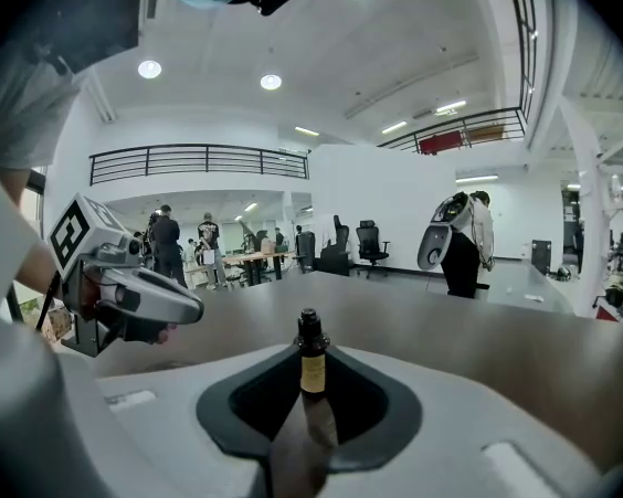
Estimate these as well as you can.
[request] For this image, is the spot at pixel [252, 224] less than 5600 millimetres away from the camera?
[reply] No.
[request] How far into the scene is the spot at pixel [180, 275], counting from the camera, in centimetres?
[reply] Maybe 244.0 centimetres.
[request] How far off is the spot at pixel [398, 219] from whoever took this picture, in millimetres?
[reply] The spot at pixel [398, 219] sits about 3125 millimetres away.
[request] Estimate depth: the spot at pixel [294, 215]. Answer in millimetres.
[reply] 4489 millimetres or so.
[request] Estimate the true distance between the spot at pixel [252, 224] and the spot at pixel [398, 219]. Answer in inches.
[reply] My estimate is 244.4 inches.
